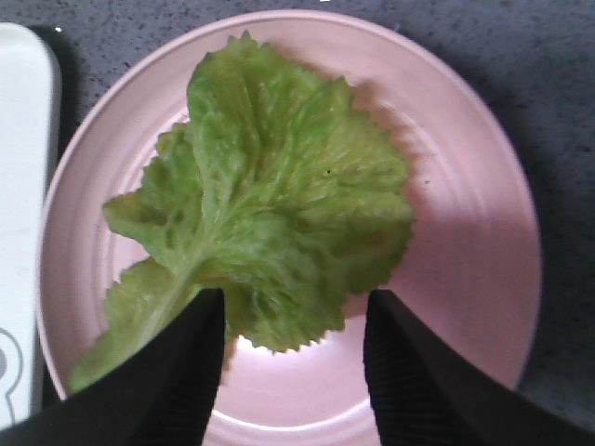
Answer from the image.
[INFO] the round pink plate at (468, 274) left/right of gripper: right
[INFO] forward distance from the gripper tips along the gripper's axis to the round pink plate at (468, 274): 5 cm
